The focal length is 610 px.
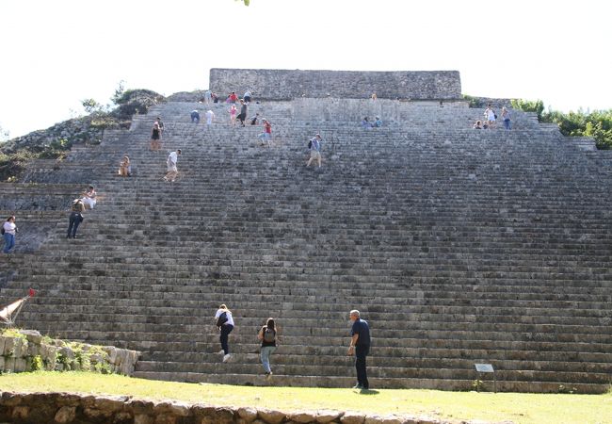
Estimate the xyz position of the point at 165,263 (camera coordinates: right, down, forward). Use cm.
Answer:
(-320, 117, 1386)

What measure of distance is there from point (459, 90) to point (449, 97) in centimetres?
98

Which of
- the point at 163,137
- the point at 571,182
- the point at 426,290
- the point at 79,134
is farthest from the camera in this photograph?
the point at 79,134

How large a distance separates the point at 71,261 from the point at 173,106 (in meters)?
13.8

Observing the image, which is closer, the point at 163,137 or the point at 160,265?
the point at 160,265

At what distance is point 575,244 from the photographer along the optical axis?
15023mm

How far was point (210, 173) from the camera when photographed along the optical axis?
1862cm

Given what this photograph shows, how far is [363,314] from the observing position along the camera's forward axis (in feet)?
40.5

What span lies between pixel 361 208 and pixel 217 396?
34.3 ft

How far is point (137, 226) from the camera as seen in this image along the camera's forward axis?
15.5 meters

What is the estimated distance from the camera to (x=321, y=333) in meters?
11.7

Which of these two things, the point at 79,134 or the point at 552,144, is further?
the point at 79,134

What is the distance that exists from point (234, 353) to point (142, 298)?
2777 mm

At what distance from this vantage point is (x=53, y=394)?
19.0 feet

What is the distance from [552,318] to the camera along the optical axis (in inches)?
480

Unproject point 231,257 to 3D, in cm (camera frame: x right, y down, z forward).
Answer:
(-175, 107, 1423)

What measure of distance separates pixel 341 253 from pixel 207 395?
7.92 m

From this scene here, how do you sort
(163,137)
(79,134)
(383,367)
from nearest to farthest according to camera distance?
(383,367) → (163,137) → (79,134)

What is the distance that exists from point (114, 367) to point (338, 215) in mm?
8311

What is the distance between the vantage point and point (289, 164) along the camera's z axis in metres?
19.5

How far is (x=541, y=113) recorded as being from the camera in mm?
34719

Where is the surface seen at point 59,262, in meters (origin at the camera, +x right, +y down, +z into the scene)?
(-5.60, 1.15, 13.88)

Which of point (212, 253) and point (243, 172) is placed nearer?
point (212, 253)
